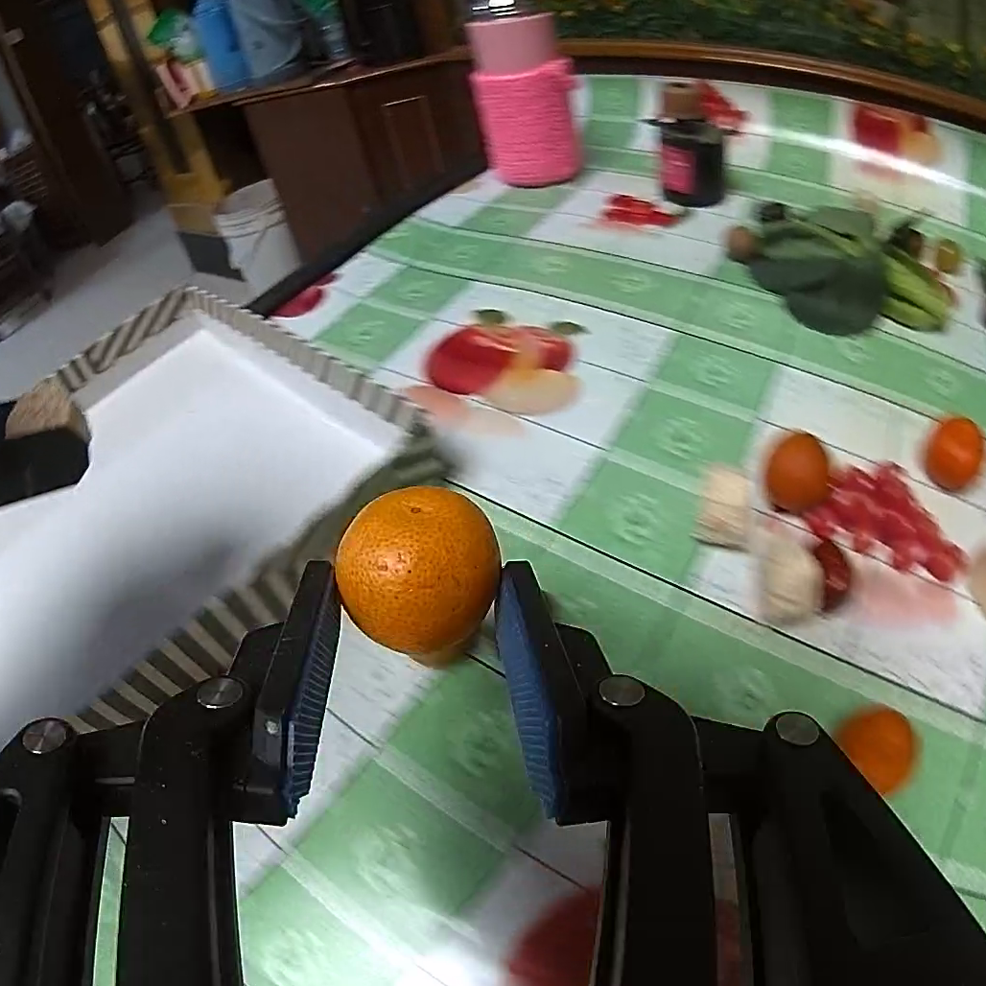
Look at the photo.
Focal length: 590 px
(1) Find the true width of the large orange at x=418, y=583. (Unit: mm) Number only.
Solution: 32
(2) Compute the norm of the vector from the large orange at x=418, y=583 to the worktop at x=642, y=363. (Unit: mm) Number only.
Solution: 215
